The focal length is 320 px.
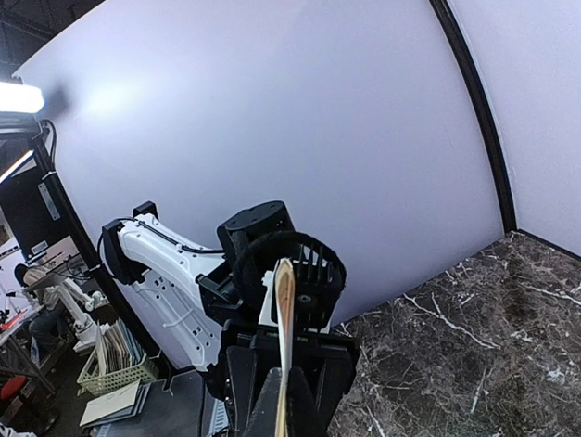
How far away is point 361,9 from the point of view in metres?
0.590

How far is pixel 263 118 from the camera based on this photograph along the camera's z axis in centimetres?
63.4

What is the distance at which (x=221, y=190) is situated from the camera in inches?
26.10

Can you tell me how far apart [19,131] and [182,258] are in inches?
20.10

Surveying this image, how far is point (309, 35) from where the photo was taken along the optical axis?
0.598m

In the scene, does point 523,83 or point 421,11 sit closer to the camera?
point 523,83

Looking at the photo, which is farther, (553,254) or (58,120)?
(58,120)

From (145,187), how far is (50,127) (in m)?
0.299

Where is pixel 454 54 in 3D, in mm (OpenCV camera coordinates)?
(398, -395, 628)

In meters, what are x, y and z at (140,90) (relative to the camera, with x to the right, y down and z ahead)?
(-0.322, -0.275, 0.593)

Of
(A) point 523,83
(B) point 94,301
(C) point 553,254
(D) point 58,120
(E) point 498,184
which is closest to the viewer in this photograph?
(A) point 523,83

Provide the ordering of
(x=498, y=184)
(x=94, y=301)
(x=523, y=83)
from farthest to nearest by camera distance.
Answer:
(x=94, y=301)
(x=498, y=184)
(x=523, y=83)

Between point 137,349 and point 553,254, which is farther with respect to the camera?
point 137,349

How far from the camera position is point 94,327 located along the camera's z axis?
1.110m

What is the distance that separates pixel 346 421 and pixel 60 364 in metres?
3.812

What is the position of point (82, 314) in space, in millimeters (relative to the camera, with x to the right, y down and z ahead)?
(-878, 408, 1100)

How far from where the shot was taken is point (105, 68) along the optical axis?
570mm

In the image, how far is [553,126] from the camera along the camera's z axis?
1.510ft

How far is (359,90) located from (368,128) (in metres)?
0.085

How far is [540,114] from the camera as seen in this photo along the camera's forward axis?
48.3 cm

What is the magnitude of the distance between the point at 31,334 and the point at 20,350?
9.29 inches

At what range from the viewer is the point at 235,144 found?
642 millimetres

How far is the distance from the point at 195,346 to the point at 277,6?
2.241 feet
